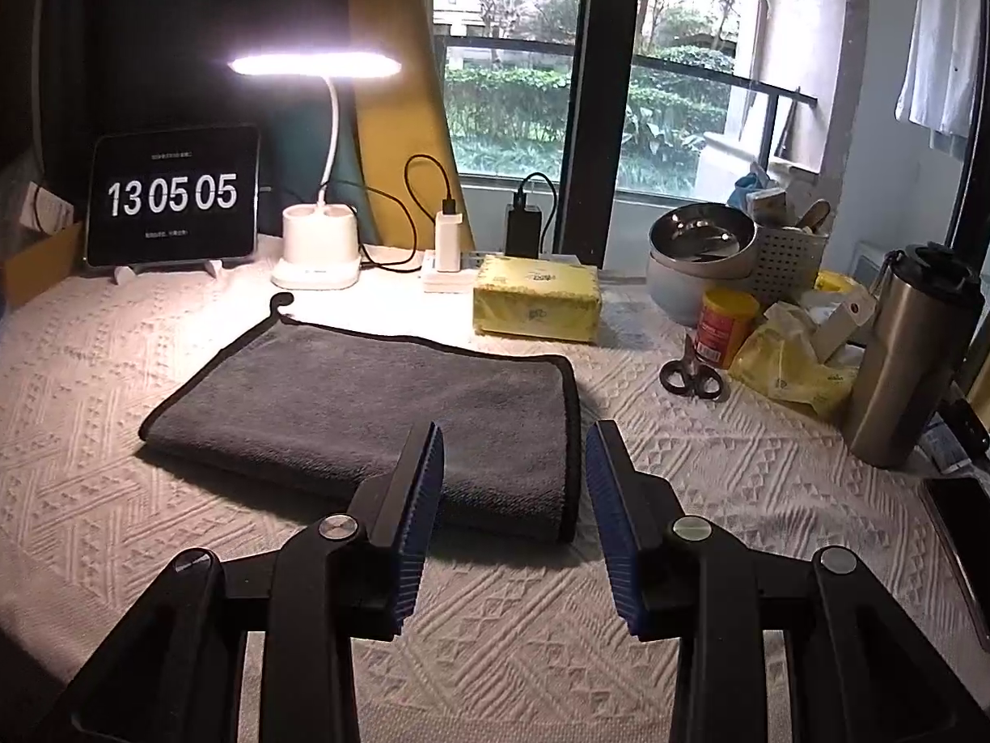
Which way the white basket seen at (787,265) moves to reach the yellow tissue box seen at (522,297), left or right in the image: left.
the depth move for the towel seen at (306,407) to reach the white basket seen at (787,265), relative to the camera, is farther
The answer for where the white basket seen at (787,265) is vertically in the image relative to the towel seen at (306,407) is up.
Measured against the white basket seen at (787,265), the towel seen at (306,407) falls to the left in the image.
